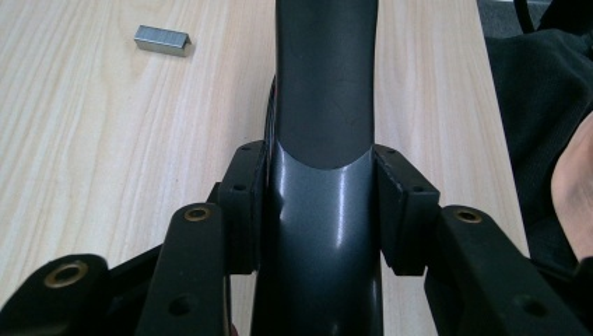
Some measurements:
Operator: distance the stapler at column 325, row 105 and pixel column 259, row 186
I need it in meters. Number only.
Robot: 0.033
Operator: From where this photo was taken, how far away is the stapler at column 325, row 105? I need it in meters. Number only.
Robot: 0.097
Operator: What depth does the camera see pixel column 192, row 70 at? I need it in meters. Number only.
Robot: 0.204
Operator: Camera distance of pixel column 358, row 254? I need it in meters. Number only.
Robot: 0.089
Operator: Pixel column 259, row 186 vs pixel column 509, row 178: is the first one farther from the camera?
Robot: No
